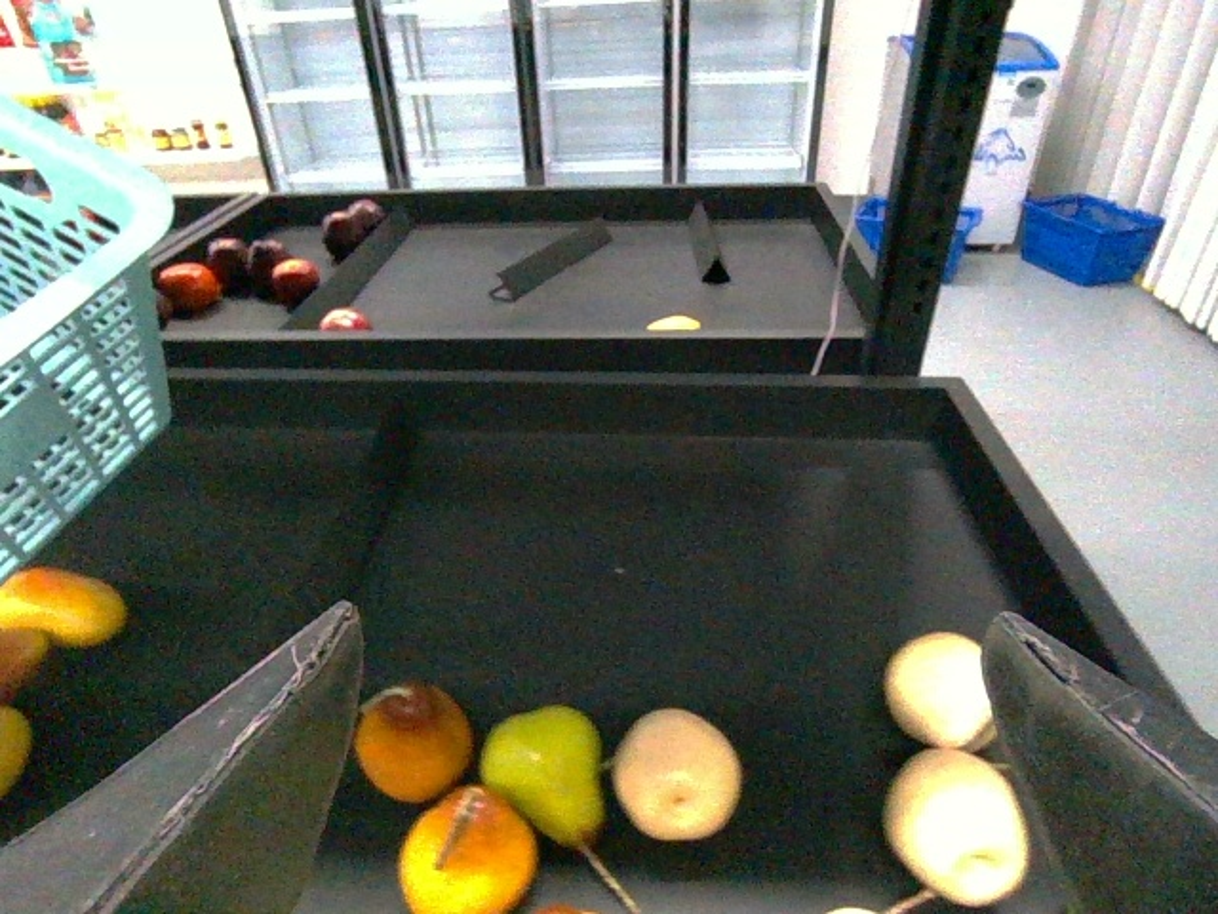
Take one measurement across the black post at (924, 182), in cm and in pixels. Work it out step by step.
Real span ≈ 6.9 cm
Endpoints: (895, 175), (964, 193)
Span in the image = √((964 - 895)² + (193 - 175)²) = 71 px
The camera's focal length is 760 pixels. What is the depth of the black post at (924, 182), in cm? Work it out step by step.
Depth = focal length · real span / span in the image = 760 · 6.9 / 71 = 73.9 cm
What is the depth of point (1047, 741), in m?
0.086
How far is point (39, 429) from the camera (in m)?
0.374
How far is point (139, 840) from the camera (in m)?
0.061
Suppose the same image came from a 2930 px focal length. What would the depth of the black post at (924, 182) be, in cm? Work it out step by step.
Depth = focal length · real span / span in the image = 2930 · 6.9 / 71 = 284.7 cm
